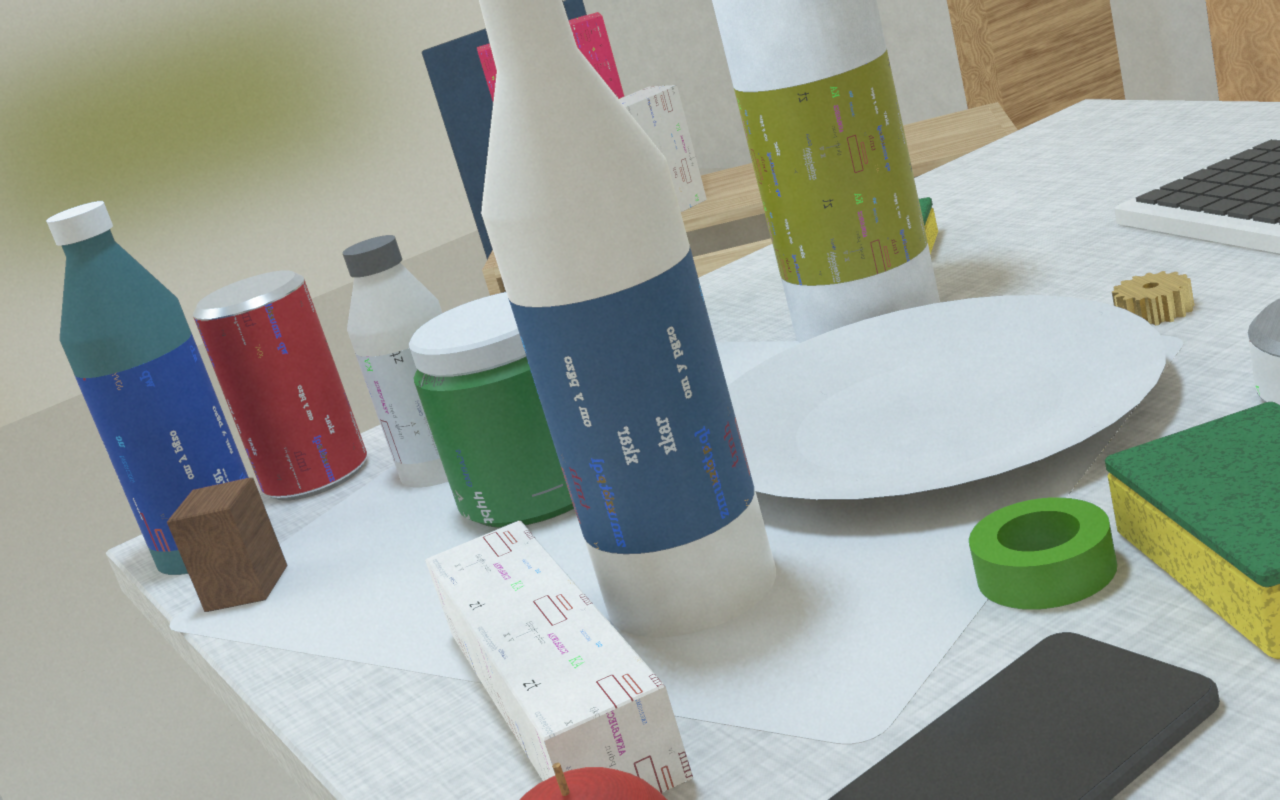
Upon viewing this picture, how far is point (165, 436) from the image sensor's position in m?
0.827

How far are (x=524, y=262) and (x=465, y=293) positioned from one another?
431.0cm

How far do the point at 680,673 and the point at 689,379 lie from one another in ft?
0.383

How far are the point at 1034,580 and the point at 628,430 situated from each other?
0.165 meters

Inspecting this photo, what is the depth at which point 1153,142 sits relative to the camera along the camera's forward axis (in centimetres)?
111.5

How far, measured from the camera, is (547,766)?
0.545m

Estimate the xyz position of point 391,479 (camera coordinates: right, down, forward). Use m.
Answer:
(-0.143, 0.046, 0.903)

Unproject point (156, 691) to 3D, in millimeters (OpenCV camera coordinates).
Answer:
(-890, 537, 2882)

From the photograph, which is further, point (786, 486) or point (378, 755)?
point (786, 486)

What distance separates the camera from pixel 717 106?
5.374 meters

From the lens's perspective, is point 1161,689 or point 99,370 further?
point 99,370

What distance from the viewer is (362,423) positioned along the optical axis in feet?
13.055

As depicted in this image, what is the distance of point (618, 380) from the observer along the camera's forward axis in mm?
607

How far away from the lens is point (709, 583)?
641mm

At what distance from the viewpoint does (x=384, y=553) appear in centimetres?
80.8

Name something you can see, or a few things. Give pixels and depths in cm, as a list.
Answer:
- can (281,384): 88.6 cm
- gear (1155,296): 81.0 cm

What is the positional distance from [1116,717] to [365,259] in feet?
1.586

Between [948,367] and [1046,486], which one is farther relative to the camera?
[948,367]
